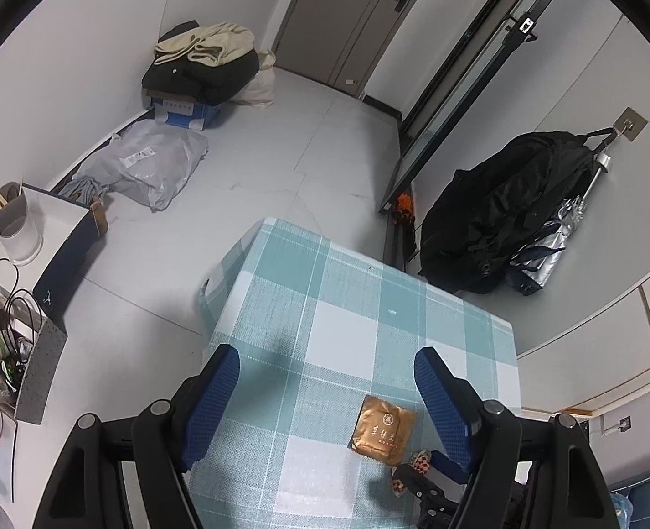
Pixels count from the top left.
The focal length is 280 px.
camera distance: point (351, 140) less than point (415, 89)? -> yes
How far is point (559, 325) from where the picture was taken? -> approx. 14.0 inches
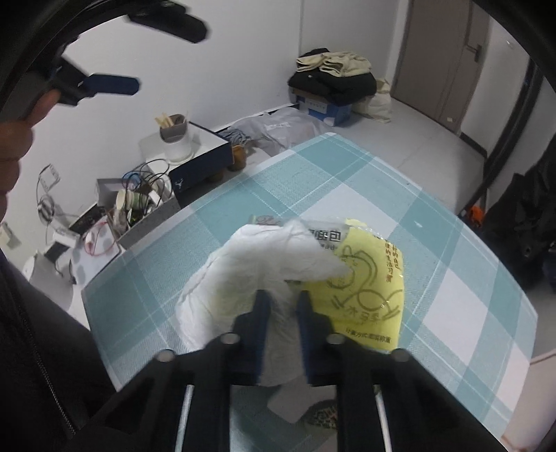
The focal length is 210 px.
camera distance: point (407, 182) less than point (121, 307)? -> no
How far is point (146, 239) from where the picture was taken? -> approx. 6.8 inches
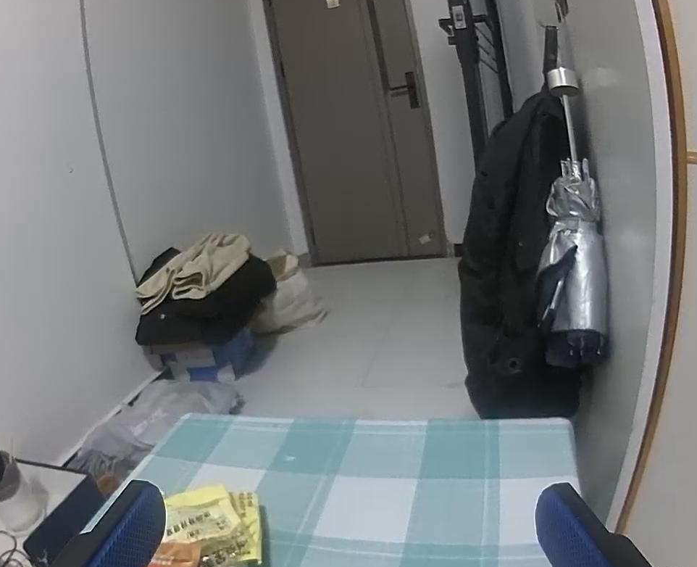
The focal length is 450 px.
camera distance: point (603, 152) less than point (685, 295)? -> no
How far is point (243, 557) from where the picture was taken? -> approx. 10.1 inches
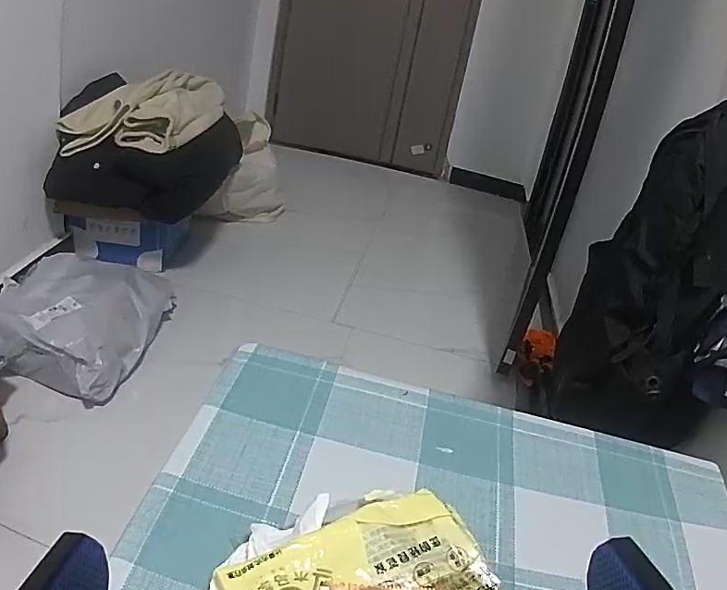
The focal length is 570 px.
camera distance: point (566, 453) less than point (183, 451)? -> no
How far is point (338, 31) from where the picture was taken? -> approx. 91.5 inches
